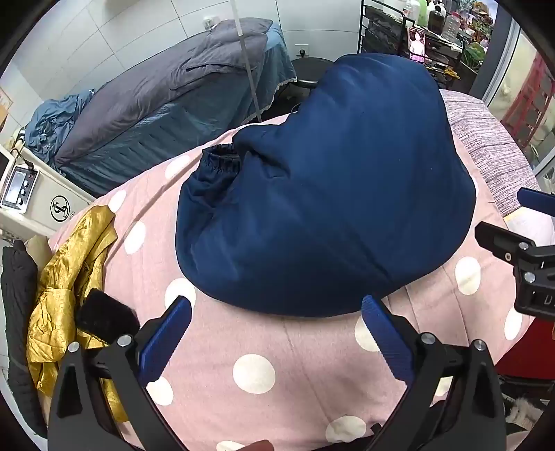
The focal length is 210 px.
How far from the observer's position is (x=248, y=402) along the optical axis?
0.277m

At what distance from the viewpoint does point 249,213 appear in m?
0.188

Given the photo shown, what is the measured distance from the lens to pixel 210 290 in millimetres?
242

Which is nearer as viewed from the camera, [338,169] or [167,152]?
[338,169]

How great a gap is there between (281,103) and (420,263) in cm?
140.5

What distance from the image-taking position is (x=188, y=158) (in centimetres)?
46.5

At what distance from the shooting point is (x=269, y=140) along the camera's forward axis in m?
0.184

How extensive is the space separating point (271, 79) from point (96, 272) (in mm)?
944

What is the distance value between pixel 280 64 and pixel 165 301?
3.216 ft

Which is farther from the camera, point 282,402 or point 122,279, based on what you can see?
point 122,279

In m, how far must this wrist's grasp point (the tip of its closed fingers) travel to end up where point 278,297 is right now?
0.080

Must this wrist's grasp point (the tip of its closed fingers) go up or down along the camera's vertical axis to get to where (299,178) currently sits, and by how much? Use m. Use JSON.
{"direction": "up", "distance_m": 0.077}

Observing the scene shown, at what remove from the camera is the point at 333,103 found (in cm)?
16.8

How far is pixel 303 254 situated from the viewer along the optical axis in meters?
0.172

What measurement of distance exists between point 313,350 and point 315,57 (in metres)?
1.619

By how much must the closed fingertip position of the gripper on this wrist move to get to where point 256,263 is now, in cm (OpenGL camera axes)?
(-1.9, 0.9, -5.7)

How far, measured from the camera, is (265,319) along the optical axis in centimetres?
32.8

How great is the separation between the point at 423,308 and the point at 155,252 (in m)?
0.515

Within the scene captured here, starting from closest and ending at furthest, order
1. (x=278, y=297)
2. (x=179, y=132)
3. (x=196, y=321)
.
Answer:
(x=278, y=297) < (x=196, y=321) < (x=179, y=132)

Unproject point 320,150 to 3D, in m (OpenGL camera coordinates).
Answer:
(0.035, 0.067, -0.160)

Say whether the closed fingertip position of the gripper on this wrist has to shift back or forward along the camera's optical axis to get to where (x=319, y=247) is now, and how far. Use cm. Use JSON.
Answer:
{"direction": "forward", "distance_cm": 3.7}

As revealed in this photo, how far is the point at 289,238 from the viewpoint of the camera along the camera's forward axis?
0.170 meters

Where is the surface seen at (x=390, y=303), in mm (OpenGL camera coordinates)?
(184, -112, -301)

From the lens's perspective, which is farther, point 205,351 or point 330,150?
point 205,351

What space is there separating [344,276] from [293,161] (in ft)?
0.349

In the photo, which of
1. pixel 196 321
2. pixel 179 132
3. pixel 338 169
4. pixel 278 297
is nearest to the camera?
pixel 338 169

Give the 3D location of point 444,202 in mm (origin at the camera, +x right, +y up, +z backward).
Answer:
(183, 35, -181)
